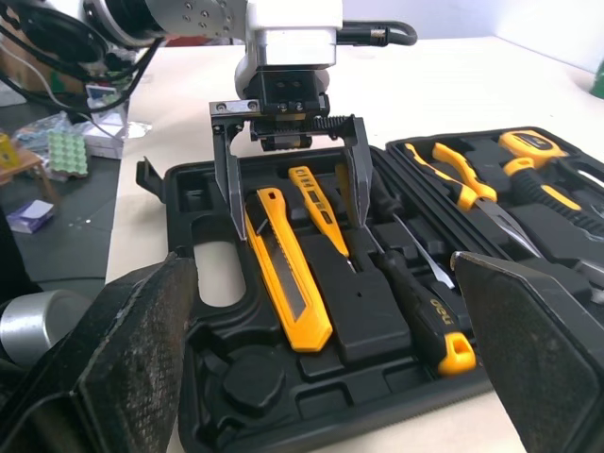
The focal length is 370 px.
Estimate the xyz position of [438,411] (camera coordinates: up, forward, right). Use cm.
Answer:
(-8.6, 17.2, 6.4)

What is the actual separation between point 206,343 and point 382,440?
0.10m

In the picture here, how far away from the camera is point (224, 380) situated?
0.17 m

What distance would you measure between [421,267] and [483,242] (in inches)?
1.76

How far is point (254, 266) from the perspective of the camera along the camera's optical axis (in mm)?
228

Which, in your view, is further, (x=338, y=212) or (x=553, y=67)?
(x=553, y=67)

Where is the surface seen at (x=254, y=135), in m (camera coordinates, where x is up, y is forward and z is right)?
(0.061, 0.244, -0.031)

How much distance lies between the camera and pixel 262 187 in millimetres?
285

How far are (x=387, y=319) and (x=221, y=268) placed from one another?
4.30 inches

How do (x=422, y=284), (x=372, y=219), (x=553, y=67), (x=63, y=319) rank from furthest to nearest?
(x=553, y=67)
(x=63, y=319)
(x=372, y=219)
(x=422, y=284)

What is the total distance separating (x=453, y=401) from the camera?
6.81 inches

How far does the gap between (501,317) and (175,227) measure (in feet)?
0.70

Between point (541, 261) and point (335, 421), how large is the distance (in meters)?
0.17

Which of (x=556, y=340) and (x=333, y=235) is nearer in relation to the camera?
(x=556, y=340)

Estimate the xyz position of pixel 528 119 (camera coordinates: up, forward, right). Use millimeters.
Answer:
(137, 459, 285)

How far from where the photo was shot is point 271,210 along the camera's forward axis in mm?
257

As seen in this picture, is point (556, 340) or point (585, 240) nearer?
point (556, 340)

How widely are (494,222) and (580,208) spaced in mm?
81

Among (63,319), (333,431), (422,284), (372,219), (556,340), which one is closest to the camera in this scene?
(556,340)

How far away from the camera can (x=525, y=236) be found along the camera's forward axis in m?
0.25

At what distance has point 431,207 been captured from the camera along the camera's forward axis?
0.877 feet

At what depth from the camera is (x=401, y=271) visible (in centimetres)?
22.0

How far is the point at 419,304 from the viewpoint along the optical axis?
7.95 inches
